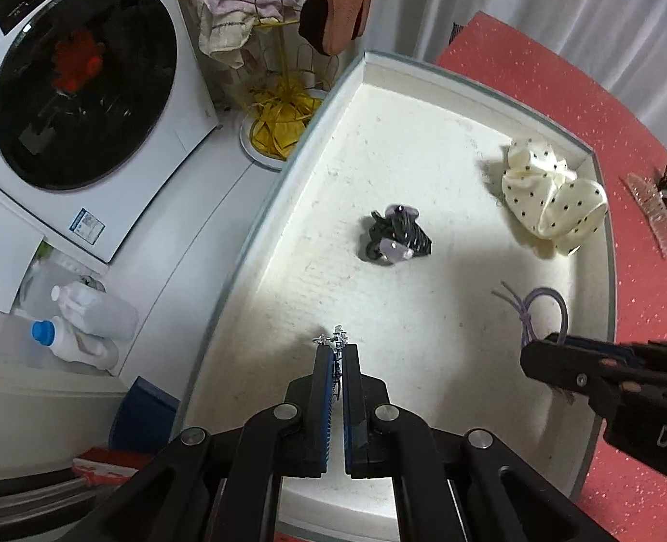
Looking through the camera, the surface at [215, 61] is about 714 millimeters away.
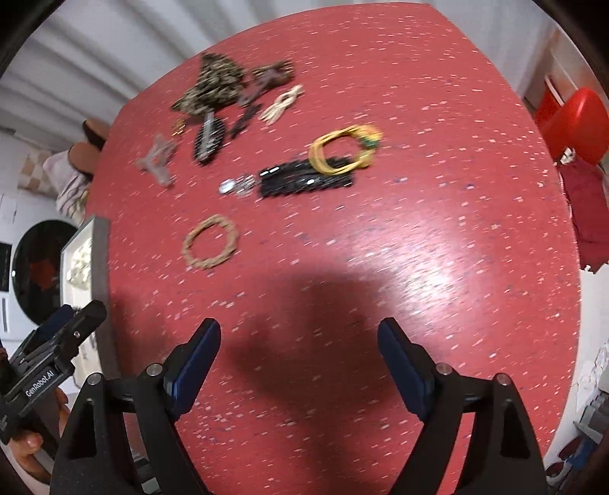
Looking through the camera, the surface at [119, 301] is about 251 millimeters away.
